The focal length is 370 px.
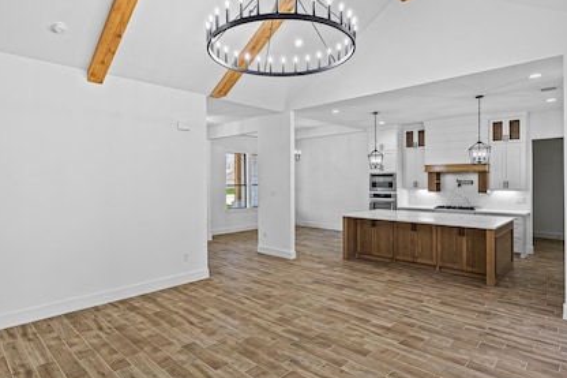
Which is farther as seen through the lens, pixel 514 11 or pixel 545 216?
pixel 545 216

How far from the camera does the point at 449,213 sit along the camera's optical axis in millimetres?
7177

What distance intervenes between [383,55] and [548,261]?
4.80 meters

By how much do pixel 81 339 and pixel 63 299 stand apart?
3.02ft

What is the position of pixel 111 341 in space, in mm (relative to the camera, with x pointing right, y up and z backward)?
(-1635, -1443, -3479)

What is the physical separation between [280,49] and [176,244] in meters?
3.30

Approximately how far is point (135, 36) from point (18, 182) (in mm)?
2071

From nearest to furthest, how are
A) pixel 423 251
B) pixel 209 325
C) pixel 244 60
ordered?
pixel 209 325 → pixel 244 60 → pixel 423 251

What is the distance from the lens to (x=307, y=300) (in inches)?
180

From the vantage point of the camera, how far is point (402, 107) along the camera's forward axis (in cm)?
687

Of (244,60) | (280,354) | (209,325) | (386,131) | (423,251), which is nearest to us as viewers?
(280,354)

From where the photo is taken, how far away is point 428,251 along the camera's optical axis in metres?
5.95

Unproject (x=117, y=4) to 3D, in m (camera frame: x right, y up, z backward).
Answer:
(-1.65, 1.84, -3.60)

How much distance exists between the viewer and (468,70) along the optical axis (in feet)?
14.9

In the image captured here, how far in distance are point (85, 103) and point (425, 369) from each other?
4.57m

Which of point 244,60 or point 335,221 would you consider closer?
point 244,60

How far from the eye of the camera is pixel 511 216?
7074 mm

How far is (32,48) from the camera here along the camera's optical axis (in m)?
3.87

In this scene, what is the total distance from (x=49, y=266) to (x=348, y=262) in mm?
4564

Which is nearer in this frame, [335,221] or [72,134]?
[72,134]

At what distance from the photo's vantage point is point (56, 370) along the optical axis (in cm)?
297

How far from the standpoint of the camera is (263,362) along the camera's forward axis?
3.07 m

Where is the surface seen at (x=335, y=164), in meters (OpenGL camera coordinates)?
(1.54, 0.73, -10.75)
